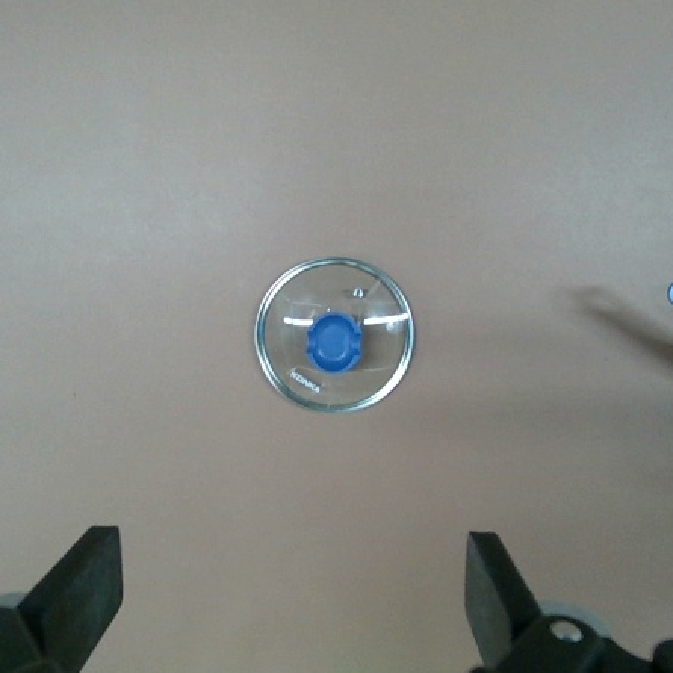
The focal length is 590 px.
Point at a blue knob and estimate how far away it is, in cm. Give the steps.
Pixel: (334, 333)
Endpoints: (333, 313), (333, 372)
Span in the image = 372 - 313 = 59 px
True span ≈ 6.0 cm
Depth = focal length × true span / span in the image = 590 × 6.0 / 59 = 60.0 cm
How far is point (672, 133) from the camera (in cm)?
61.9
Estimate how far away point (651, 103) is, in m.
0.615
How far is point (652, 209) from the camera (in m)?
0.629
